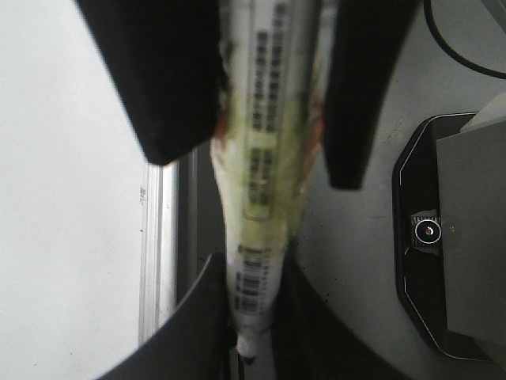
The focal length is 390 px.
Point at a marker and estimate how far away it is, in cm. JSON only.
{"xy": [262, 154], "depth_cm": 6.5}
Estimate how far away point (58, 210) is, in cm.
21.8
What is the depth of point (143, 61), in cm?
5.2
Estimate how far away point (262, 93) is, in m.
0.057
